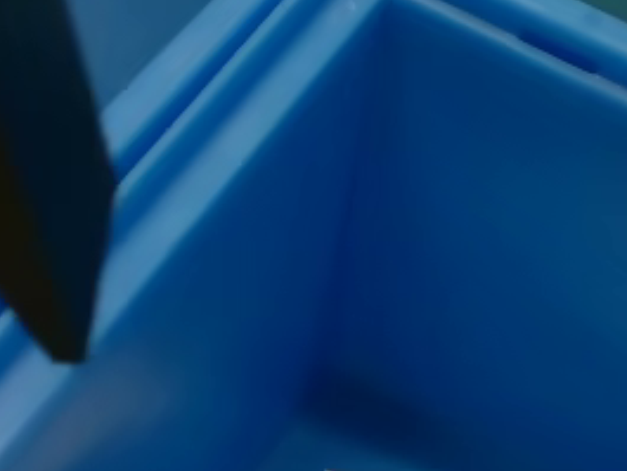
(1) How far is the point at (606, 140) from where the picture was taken in cm?
Solution: 25.8 cm
(2) If you measured from the camera, how much farther would the point at (524, 391) be than the point at (192, 209) in cm?
Solution: 8.8 cm
(3) Depth estimate for the point at (576, 413), please. [cm]
Solution: 31.2 cm
